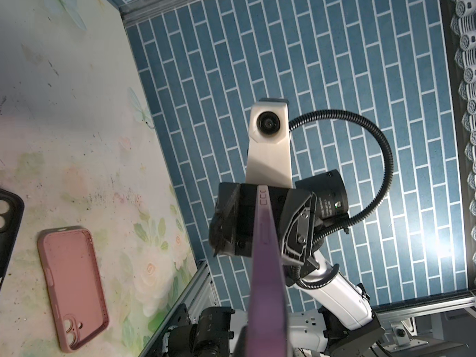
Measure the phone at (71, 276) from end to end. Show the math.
Physical size: about 15.6 cm
Edges: (61, 228), (86, 342)
Size in pixels = sqrt((86 - 61)^2 + (342 - 228)^2) = 117 px
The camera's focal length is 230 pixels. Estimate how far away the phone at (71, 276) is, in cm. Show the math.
Depth = focal length * physical size / size in pixels = 230 * 15.6 / 117 = 30.7 cm
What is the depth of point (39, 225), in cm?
30.7
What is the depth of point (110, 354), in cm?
36.7
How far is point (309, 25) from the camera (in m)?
0.647
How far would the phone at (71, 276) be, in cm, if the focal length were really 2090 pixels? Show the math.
Depth = focal length * physical size / size in pixels = 2090 * 15.6 / 117 = 278.7 cm
